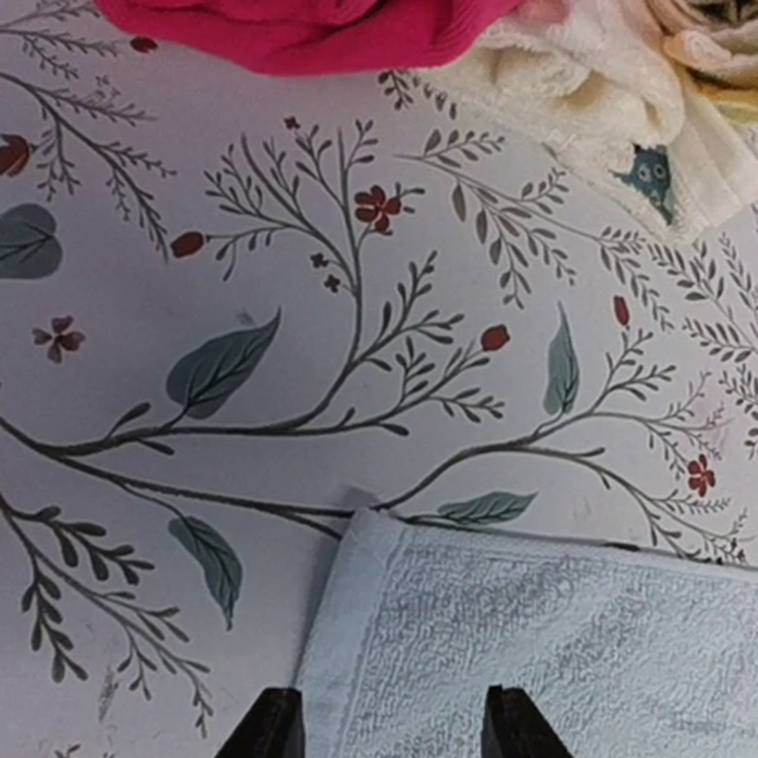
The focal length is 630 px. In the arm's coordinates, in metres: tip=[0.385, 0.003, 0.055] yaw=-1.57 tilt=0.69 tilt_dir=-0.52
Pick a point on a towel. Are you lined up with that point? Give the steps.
Towel: pixel (278, 21)
Going straight down, the gripper lands at: (313, 645)
Offset right in the picture ≈ -0.018 m
Offset up in the picture ≈ 0.158 m
Picture right, in the arm's axes = (cos(yaw), sin(yaw)) = (cos(-1.57), sin(-1.57)) = (0.001, -1.000)
Picture up, in the arm's axes = (-sin(yaw), cos(yaw)) = (1.000, 0.001)
Move = offset right × picture right + offset up × picture up = -0.018 × (0.001, -1.000) + 0.158 × (1.000, 0.001) = (0.158, 0.018) m
New position = tip + move = (0.385, 0.003) + (0.158, 0.018) = (0.543, 0.021) m
Distance to move = √(0.158² + 0.018²) = 0.159 m
Lined up (within 0.02 m)? 0.159 ≥ 0.02, so no
